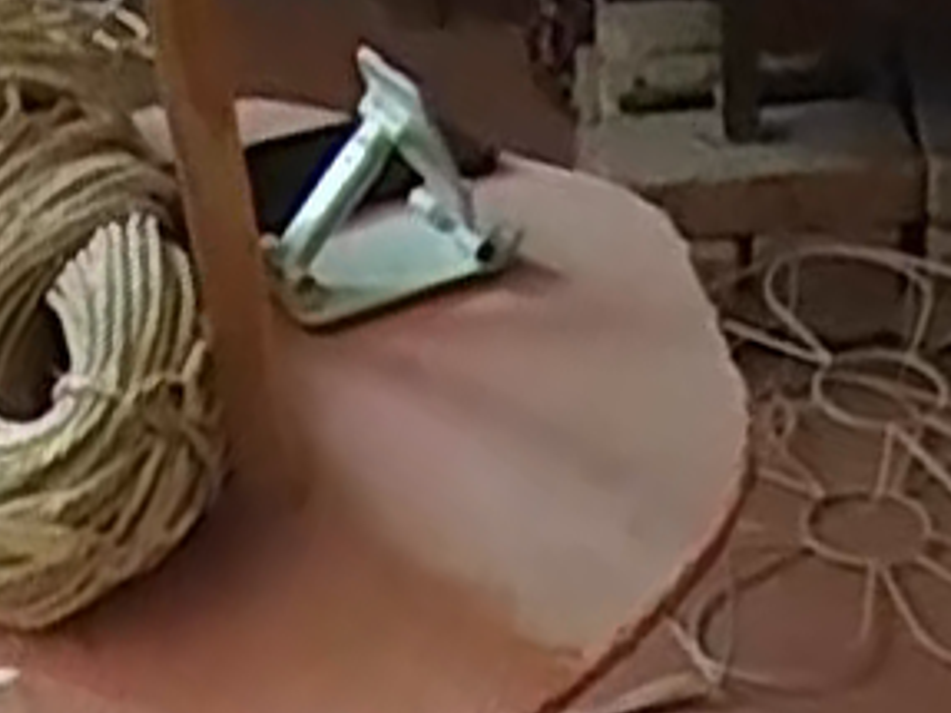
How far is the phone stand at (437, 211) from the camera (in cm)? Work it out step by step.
Edges: (359, 44), (504, 267)
Physical size: about 11.7 cm
Size in pixels = sqrt((504 - 359)^2 + (267 - 44)^2) = 266 px
Focal length: about 2210 px
Depth = focal length * physical size / size in pixels = 2210 * 11.7 / 266 = 97.2 cm
